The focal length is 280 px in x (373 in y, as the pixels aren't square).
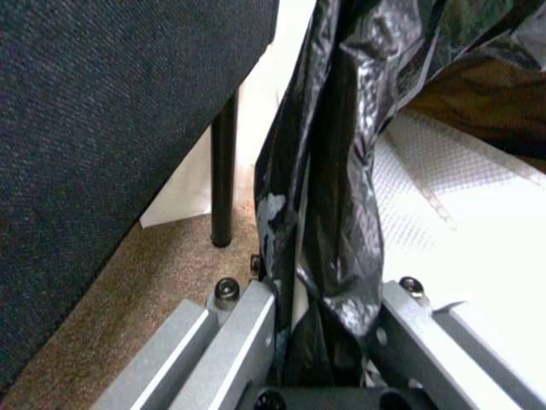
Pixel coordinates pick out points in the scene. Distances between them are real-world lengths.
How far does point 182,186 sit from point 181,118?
0.653 ft

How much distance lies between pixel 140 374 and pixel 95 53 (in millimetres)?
62

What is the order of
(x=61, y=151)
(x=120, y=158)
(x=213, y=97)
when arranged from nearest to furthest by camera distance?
(x=61, y=151)
(x=120, y=158)
(x=213, y=97)

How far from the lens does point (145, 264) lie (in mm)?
318

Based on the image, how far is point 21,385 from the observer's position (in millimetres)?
249

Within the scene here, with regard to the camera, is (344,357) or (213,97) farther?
(213,97)

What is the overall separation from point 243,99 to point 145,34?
7.22 inches

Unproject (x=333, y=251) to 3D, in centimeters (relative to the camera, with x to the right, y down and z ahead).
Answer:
(1.7, 1.0, 7.8)

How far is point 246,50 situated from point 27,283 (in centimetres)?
14.2

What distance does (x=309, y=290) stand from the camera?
82mm

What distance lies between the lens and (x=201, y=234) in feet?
1.152

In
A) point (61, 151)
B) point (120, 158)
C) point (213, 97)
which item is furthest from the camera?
point (213, 97)

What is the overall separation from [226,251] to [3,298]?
27.6 cm

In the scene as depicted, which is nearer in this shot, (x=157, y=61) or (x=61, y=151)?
(x=61, y=151)

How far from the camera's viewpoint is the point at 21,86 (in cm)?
5.9

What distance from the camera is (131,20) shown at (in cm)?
8.1

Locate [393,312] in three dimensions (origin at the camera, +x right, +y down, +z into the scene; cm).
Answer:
(3.5, 2.3, 8.0)

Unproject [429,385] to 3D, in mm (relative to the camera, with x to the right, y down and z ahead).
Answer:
(39, 34, 69)

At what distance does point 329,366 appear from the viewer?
0.082 meters

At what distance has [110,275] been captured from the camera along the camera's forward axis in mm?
305

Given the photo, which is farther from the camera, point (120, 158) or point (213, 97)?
point (213, 97)

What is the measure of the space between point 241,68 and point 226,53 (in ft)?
0.090

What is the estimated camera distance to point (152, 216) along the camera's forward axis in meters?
0.332
